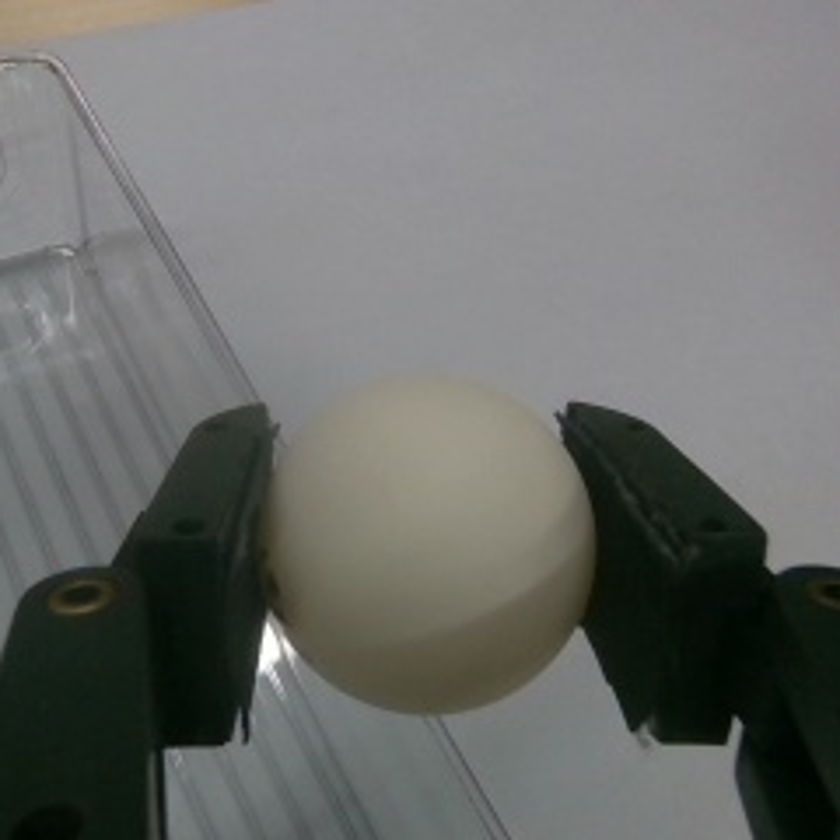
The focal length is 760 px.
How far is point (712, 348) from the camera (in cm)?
29.8
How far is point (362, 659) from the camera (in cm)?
8.0
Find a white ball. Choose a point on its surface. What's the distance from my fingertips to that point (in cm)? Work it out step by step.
Where the fingertips would meet: at (408, 470), depth ~ 11.4 cm
White ball: at (428, 533), depth ~ 7.8 cm
Ahead = object depth - fingertip depth = 7.8 - 11.4 = -3.6 cm
Right of the fingertips ~ -0.1 cm
Down from the fingertips ~ 0.4 cm
Distance = sqrt(ahead**2 + right**2 + down**2) = sqrt((-3.6)**2 + (-0.1)**2 + 0.4**2) = 3.6 cm
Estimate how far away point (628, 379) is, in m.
0.28
